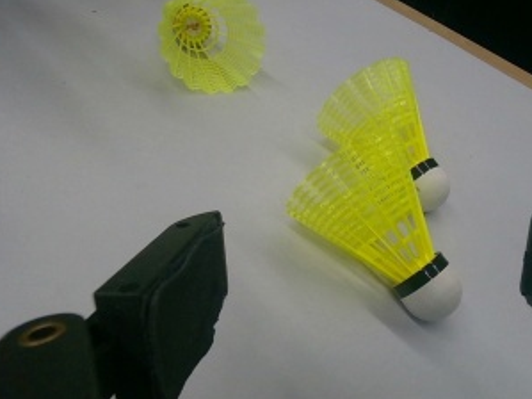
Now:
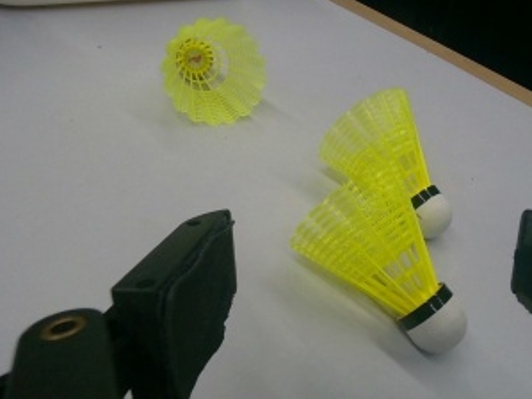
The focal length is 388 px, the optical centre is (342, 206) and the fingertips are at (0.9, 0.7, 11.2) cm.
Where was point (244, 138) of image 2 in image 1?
[242, 107]
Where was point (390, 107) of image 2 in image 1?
[391, 76]
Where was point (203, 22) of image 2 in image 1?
out of view
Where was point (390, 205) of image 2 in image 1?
[389, 171]
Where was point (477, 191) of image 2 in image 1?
[476, 169]
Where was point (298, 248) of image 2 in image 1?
[294, 214]
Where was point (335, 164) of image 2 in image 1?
[333, 135]
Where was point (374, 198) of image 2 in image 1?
[373, 162]
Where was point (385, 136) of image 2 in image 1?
[385, 106]
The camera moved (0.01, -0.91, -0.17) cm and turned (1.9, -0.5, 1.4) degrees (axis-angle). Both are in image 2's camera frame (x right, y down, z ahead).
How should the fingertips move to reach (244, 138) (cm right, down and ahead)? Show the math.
Match in image 1: (242, 107)
Lens distortion: small
Corrected for the turn = (242, 107) rotated by (-1.9, 0.5, -1.4) degrees = (244, 123)
Disparity in y = 123 - 138 = -15 px
Pixels from centre = 123 - 206 = -83 px
Depth = (focal length × move down - pixels from centre × move ahead) / disparity = (388 × (-0.91) - (-83) × (-0.17)) / (-15) = (-353.08 - 14.11) / (-15) = -367.19 / (-15) = 24.5 cm
Right of the camera = (x - centre x) × depth / focal length = (244 - 342) × 24.5 / 388 = -6.2 cm
Down from the camera = (y - centre y) × depth / focal length = (138 - 206) × 24.5 / 388 = -4.3 cm
Offset = (right, down, depth) - fingertips = (-6.2, -4.3, 24.5) - (0.9, 0.7, 11.2) = (-7.1, -5.0, 13.3) cm
Between the fingers? no
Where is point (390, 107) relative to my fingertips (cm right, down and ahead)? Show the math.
Match in image 1: (391, 76)
Lens distortion: small
Corrected for the turn = (391, 76) rotated by (-1.9, 0.5, -1.4) degrees = (391, 89)
Disparity in y = 89 - 107 = -18 px
Pixels from centre = 89 - 206 = -117 px
Depth = (focal length × move down - pixels from centre × move ahead) / disparity = (388 × (-0.91) - (-117) × (-0.17)) / (-18) = (-353.08 - 19.89) / (-18) = -372.97 / (-18) = 20.7 cm
Right of the camera = (x - centre x) × depth / focal length = (390 - 342) × 20.7 / 388 = 2.6 cm
Down from the camera = (y - centre y) × depth / focal length = (107 - 206) × 20.7 / 388 = -5.3 cm
Offset = (right, down, depth) - fingertips = (2.6, -5.3, 20.7) - (0.9, 0.7, 11.2) = (1.7, -6.0, 9.5) cm
Between the fingers? no
